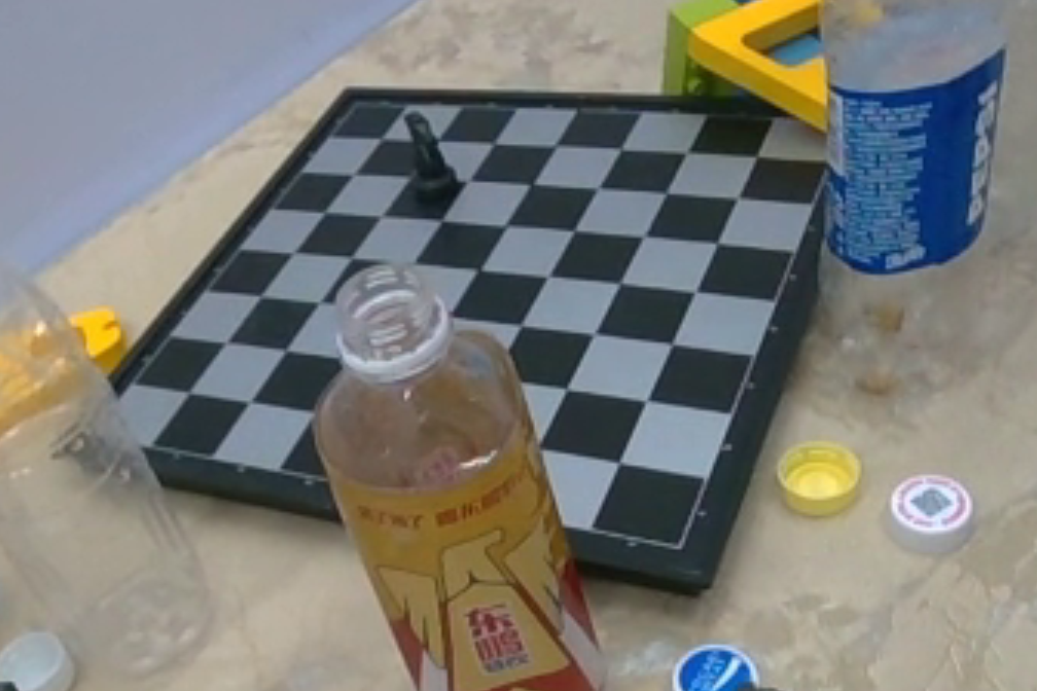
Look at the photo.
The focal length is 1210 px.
If the image centre were the origin and the x-axis pointed left, would the white cap at (930, 507)'s x value be negative or positive? Answer in JSON. Answer: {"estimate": "negative"}
If a detector's box slid from the white cap at (930, 507) onto the amber-brown bottle at (458, 535) by mistake, did it slide right or left? Answer in JSON. Answer: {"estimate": "left"}
